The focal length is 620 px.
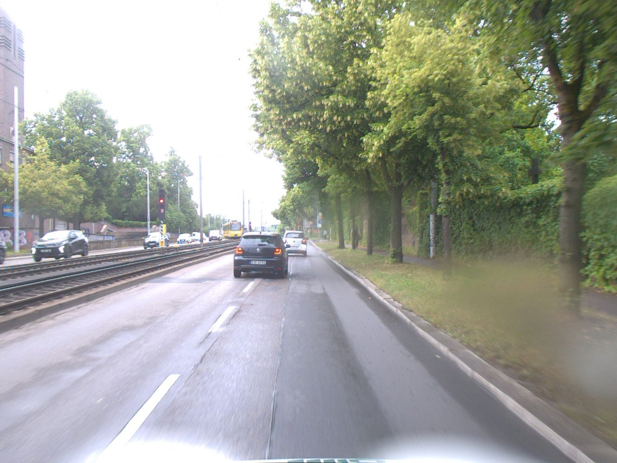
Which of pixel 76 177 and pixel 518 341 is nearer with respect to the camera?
pixel 518 341

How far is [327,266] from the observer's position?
2643 centimetres

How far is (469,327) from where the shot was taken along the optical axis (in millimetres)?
8964

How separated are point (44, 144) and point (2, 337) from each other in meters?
49.9

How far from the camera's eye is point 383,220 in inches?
1763

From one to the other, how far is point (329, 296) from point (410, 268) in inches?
280

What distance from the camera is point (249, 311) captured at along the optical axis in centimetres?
1150

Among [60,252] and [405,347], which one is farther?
[60,252]

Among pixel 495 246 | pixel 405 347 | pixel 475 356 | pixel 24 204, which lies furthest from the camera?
pixel 24 204

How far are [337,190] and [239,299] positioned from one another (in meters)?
25.0

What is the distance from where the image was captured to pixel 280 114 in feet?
67.3

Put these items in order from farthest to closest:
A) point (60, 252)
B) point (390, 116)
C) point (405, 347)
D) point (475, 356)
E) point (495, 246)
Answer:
point (60, 252) → point (495, 246) → point (390, 116) → point (405, 347) → point (475, 356)

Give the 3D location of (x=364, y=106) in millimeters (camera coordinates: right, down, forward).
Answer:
(1859, -3933, 20536)

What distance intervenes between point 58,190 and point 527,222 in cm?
4316

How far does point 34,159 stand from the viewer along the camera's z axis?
5404 centimetres

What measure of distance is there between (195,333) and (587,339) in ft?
17.1

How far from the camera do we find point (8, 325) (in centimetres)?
938

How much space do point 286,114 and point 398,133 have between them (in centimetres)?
390

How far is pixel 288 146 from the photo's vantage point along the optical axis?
29.2m

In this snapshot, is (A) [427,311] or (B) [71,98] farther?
(B) [71,98]

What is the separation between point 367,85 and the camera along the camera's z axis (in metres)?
20.7

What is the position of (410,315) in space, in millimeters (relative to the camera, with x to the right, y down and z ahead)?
(1753, 1370, 10712)

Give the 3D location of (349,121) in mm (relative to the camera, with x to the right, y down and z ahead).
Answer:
(1324, -3417, 20265)
